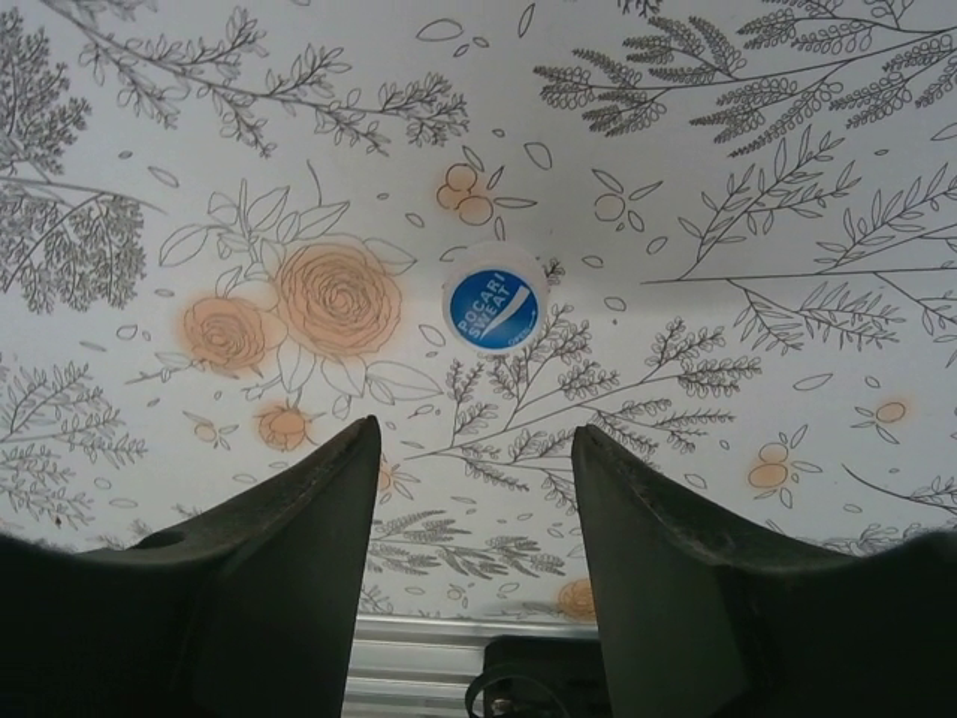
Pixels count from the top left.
What's the minimum gripper opening that fits around the blue cap (inches)? Return JSON.
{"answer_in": 1.0}
Checking: how far is the blue cap from my camera right now (inches)? Return JSON.
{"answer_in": 6.4}
